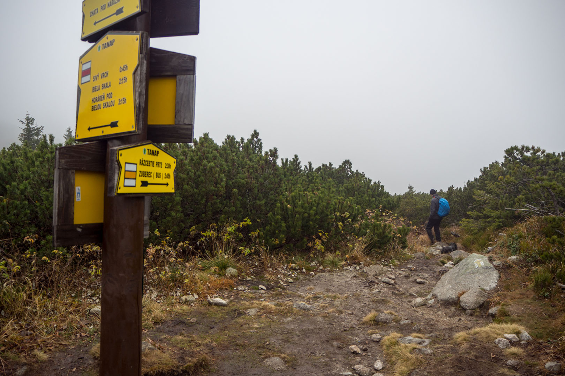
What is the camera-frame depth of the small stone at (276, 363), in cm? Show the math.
Opposite edges: (264, 359), (285, 369)
True span across the view ≈ 23.0 cm
Apparent span = sqrt((285 - 264)^2 + (369 - 359)^2) = 23 px
Focal length ≈ 320 px
Depth = focal length * true span / apparent span = 320 * 23.0 / 23 = 320.0 cm
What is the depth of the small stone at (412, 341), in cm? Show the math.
Opposite edges: (398, 338), (428, 343)
True span across the view ≈ 35.2 cm
Apparent span = sqrt((428 - 398)^2 + (343 - 338)^2) = 30 px
Depth = focal length * true span / apparent span = 320 * 35.2 / 30 = 375.5 cm
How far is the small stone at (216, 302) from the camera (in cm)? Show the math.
Opposite edges: (207, 299), (227, 303)
True span across the view ≈ 31.2 cm
Apparent span = sqrt((227 - 207)^2 + (303 - 299)^2) = 20 px
Depth = focal length * true span / apparent span = 320 * 31.2 / 20 = 499.2 cm
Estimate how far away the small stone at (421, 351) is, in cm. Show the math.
Opposite edges: (413, 351), (432, 351)
True span across the view ≈ 20.4 cm
Apparent span = 432 - 413 = 19 px
Depth = focal length * true span / apparent span = 320 * 20.4 / 19 = 343.6 cm
